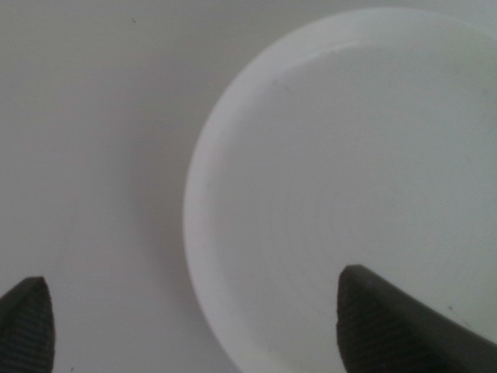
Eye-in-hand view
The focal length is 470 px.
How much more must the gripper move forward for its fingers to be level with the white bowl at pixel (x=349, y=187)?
113 millimetres more.

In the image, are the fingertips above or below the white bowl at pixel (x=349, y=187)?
In the image, the fingertips are below the white bowl at pixel (x=349, y=187).

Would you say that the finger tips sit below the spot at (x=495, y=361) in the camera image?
No.

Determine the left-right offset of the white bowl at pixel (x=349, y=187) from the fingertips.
That's 77 millimetres right.

